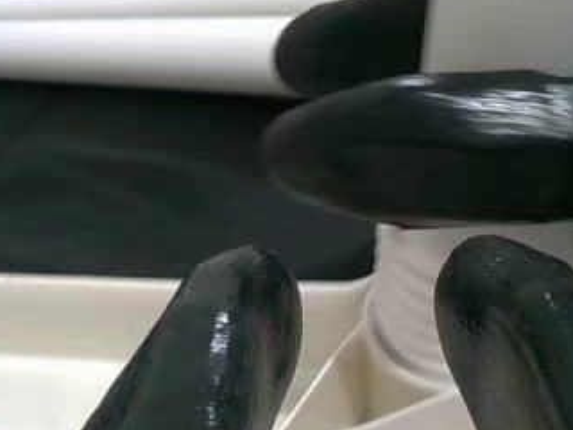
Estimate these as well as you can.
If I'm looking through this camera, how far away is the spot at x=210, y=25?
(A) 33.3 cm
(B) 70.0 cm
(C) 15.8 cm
(A) 33.3 cm
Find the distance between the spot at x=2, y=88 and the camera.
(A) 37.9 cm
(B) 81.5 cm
(A) 37.9 cm
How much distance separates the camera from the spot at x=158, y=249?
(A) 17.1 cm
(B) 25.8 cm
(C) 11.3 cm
(B) 25.8 cm
